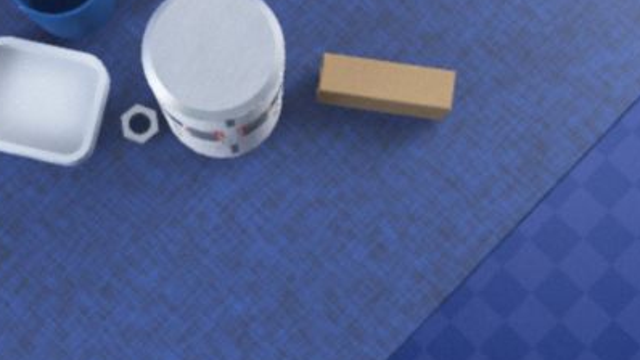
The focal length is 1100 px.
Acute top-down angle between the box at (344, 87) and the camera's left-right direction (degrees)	8
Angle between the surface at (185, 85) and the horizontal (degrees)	0
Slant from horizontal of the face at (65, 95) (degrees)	0
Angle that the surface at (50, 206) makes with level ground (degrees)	0
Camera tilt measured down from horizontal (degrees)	82
